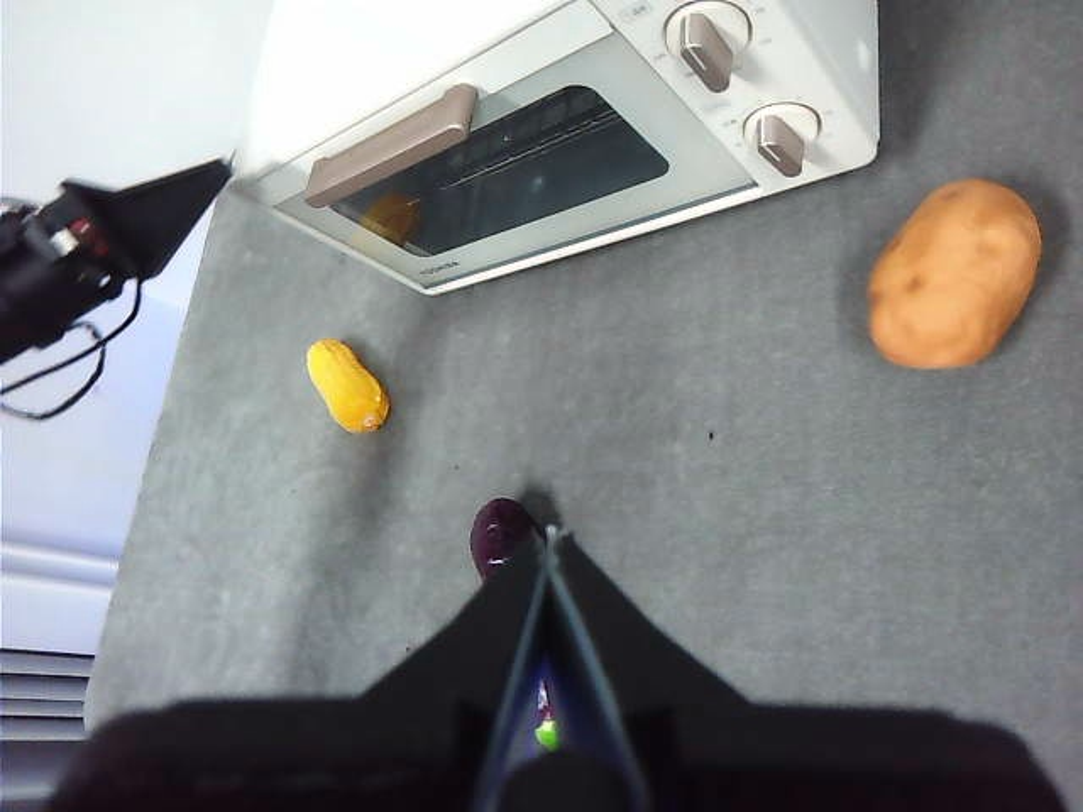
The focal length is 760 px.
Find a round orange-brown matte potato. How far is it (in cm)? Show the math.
Location: (953, 278)
Edge pixels: (895, 362), (1014, 191)
Apparent size = √((1014 - 895)² + (362 - 191)²) = 208 px
Real size ≈ 9.0 cm
Distance = focal length × real size / apparent size = 760 × 9.0 / 208 = 32.9 cm
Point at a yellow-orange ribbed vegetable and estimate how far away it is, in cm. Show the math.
Location: (356, 398)
Edge pixels: (325, 403), (365, 369)
Apparent size = √((365 - 325)² + (403 - 369)²) = 52 px
Real size ≈ 4.4 cm
Distance = focal length × real size / apparent size = 760 × 4.4 / 52 = 64.3 cm
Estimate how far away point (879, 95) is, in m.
0.443
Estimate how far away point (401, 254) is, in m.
0.559
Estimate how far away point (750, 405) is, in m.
0.439
